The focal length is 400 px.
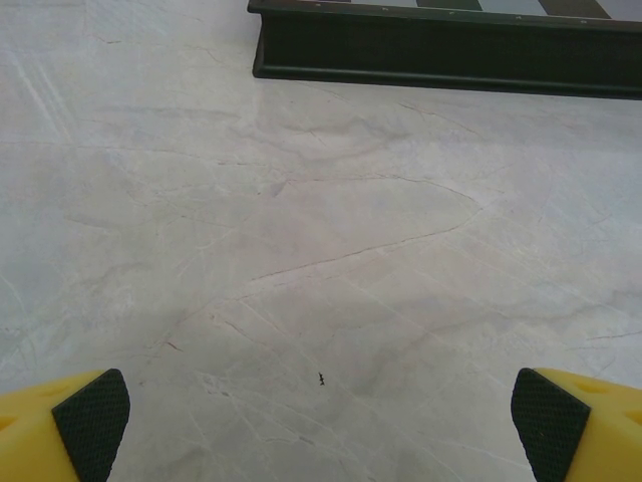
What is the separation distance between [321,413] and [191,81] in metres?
0.21

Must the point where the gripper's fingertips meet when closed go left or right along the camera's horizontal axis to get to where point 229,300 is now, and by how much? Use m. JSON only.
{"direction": "left", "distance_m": 0.036}

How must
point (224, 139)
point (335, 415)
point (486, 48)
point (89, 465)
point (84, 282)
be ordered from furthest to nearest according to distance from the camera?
1. point (486, 48)
2. point (224, 139)
3. point (84, 282)
4. point (335, 415)
5. point (89, 465)

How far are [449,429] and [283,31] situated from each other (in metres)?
0.22

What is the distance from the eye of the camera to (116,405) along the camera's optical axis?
89 mm

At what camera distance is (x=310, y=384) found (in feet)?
0.47

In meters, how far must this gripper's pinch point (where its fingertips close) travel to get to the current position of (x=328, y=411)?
0.05

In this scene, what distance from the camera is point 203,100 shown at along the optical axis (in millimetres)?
234

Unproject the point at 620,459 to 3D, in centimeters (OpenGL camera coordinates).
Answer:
(4.8, -3.4, -6.2)

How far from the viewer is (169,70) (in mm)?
251

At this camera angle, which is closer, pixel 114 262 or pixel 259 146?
pixel 114 262

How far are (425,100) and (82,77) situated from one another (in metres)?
0.21

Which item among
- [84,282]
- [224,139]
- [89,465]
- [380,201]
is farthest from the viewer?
[224,139]

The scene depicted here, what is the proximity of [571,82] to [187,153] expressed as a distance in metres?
0.25

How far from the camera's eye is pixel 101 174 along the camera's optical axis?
0.642ft

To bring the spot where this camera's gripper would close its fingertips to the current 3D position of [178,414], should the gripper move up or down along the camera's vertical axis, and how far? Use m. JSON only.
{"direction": "down", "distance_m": 0.023}

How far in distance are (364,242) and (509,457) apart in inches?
3.82

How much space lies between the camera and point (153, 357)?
14.4 centimetres

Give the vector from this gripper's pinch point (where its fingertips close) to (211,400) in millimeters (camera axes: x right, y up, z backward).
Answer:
(-37, -20, -44)

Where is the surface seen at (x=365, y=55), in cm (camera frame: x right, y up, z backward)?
(3.1, 11.5, -24.3)

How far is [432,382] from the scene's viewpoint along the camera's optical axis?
0.474 ft

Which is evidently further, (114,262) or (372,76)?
(372,76)

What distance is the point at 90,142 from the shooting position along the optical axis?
0.21m

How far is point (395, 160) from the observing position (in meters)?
0.21

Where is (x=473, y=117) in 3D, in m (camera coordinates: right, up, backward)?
(0.097, 0.076, -0.238)

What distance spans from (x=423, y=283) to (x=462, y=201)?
0.06 meters

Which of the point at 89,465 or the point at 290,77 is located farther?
the point at 290,77
